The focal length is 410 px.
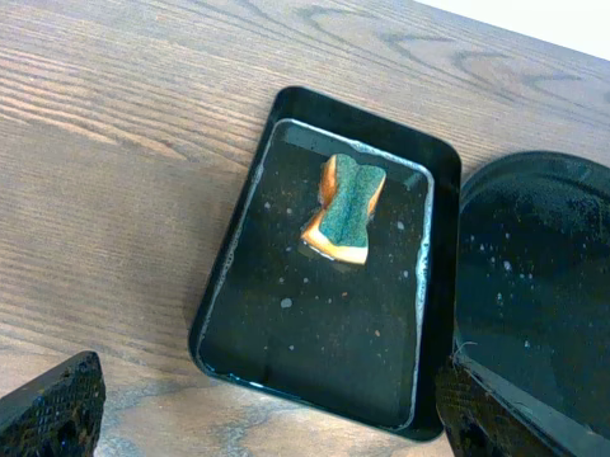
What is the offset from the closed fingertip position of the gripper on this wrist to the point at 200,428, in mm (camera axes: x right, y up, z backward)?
(-62, -101, -177)

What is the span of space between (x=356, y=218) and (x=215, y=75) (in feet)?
0.69

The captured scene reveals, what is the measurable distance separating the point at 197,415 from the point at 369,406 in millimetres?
125

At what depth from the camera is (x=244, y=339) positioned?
305 mm

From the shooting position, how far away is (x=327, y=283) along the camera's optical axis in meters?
0.34

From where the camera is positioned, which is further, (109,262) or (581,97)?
(581,97)

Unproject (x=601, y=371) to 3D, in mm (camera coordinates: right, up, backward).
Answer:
(262, -127, -385)

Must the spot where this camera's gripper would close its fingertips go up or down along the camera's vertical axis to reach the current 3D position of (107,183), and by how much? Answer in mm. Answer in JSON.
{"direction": "up", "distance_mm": 71}

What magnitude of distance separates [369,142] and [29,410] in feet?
1.27

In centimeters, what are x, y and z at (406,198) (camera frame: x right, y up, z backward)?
(9.7, 2.9, -40.9)

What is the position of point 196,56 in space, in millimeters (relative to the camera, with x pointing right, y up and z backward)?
(-113, 179, -419)

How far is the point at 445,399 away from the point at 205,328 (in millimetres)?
232

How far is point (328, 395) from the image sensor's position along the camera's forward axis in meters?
0.30

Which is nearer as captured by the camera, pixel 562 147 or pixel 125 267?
pixel 125 267

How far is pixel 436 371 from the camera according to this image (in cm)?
32.2

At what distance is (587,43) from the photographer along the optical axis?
24.72 inches

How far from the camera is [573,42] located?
0.63m

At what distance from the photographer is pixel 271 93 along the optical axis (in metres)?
0.43

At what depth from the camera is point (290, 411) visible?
294mm

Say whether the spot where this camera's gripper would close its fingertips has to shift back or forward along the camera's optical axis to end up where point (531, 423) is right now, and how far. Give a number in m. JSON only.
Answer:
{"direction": "back", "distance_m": 0.027}

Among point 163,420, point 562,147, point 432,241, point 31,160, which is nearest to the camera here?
point 163,420

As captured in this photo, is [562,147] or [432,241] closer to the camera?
[432,241]

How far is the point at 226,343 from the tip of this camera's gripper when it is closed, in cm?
21.7

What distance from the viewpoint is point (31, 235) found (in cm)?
29.3

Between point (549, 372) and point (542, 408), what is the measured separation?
354 millimetres

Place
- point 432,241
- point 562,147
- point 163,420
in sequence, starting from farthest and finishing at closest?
1. point 562,147
2. point 432,241
3. point 163,420

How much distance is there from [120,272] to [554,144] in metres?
0.51
